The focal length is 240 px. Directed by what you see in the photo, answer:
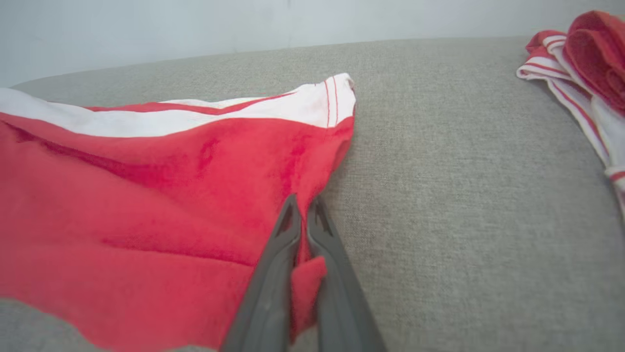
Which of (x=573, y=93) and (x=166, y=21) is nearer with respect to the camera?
(x=573, y=93)

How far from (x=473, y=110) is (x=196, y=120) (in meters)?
0.20

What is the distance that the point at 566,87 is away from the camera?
0.15m

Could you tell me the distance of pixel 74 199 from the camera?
0.14 meters

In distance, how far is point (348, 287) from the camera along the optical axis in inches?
2.50

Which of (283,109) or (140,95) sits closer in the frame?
(283,109)

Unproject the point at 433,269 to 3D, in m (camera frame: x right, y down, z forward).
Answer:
(0.057, 0.035, 0.111)

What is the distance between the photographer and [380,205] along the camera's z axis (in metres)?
0.13

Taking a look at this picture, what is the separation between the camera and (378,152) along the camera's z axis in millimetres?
154

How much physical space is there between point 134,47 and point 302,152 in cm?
51.5

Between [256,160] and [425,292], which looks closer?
[425,292]

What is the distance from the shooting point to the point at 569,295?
0.313 feet

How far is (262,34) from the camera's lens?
15.59 inches

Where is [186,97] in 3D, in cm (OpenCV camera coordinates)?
(-12.6, -9.7, 23.9)

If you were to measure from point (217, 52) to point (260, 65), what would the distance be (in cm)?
23.6

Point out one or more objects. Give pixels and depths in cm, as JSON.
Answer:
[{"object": "red garment", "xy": [146, 195], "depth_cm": 14.6}]

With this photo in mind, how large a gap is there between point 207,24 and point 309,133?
388 mm

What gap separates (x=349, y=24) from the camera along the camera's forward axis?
0.36 meters
